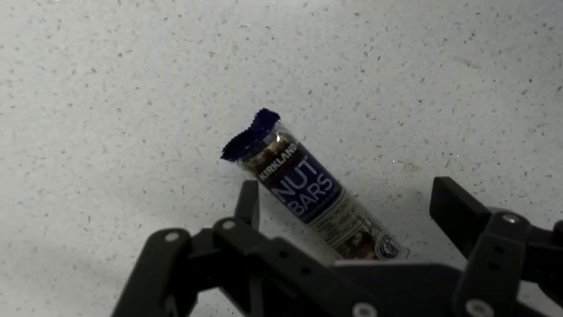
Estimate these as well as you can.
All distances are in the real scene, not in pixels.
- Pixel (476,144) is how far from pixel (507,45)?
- 6.1cm.
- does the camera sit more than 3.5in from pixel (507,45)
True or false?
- True.
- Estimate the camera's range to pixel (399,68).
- 19.6cm.
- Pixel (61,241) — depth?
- 22.7cm.
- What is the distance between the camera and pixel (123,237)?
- 22.5cm.
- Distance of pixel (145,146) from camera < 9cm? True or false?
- False.
